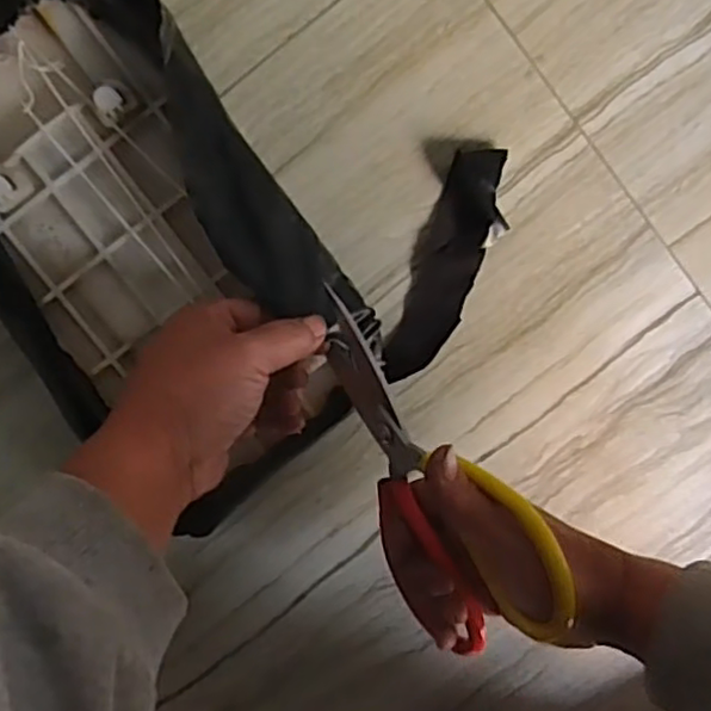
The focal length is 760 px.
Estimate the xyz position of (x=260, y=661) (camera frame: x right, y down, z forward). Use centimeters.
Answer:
(-6.0, 19.8, 49.6)

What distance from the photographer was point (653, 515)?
0.471m

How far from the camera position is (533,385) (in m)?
0.464

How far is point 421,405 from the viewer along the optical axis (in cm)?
46.3

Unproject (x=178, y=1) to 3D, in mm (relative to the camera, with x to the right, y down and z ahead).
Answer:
(-101, -202, 435)

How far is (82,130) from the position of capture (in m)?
0.409

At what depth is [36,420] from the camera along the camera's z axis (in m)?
0.479

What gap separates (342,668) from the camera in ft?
1.620

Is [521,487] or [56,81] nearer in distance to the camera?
[56,81]

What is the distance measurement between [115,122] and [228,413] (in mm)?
175

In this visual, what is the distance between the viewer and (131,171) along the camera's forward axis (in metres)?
0.414

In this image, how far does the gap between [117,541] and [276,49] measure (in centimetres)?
29.1

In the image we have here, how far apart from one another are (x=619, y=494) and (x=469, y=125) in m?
0.247

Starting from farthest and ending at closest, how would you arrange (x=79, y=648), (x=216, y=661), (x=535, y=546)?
(x=216, y=661) → (x=535, y=546) → (x=79, y=648)

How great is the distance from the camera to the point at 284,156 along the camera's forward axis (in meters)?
0.447

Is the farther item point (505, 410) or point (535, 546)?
point (505, 410)

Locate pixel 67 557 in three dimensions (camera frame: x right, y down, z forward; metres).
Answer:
(-0.103, 0.072, 0.278)

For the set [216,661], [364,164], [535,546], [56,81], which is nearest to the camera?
[535,546]

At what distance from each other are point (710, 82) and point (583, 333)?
0.543ft

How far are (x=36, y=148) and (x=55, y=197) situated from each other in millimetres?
27

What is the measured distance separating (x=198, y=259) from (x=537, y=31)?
0.777 ft

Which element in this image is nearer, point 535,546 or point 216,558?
point 535,546

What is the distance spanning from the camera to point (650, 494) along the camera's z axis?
47.0 cm
